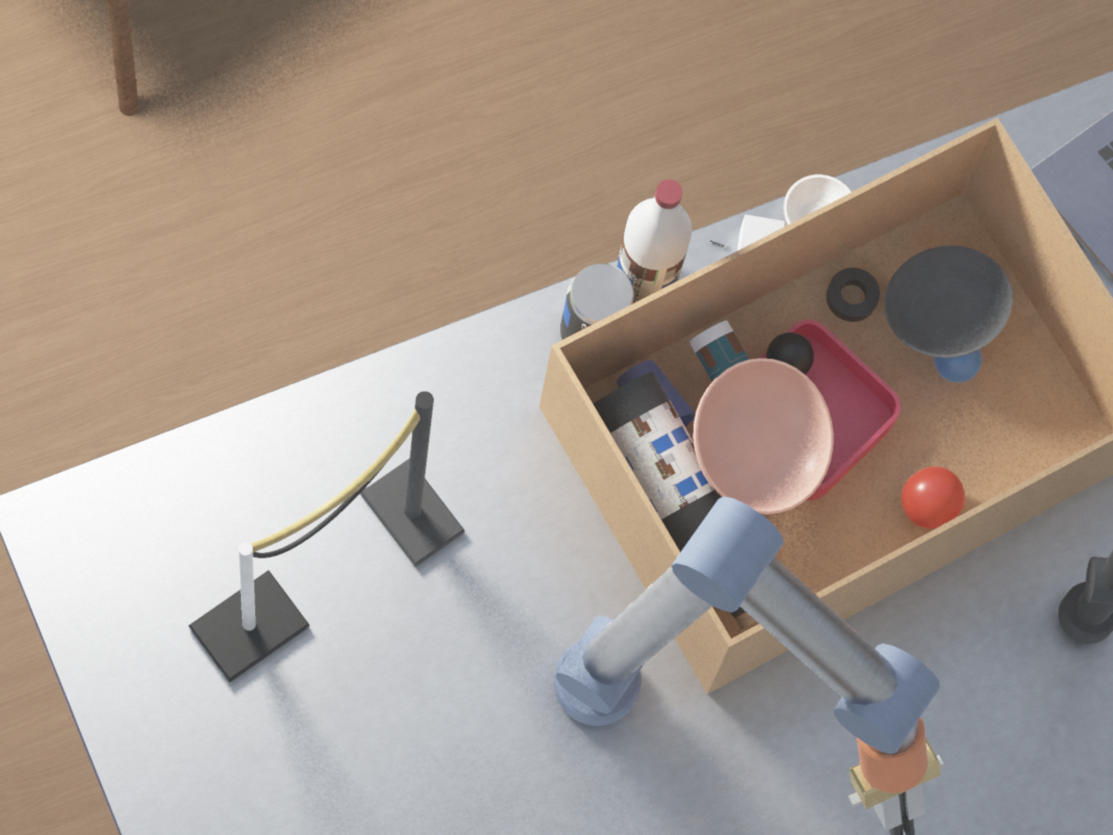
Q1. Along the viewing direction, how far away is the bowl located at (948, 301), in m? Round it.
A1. about 4.3 metres

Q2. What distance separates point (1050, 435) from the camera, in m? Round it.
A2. about 4.3 metres

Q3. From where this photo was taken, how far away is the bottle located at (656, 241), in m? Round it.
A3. about 4.1 metres

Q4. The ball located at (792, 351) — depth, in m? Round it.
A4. about 4.2 metres

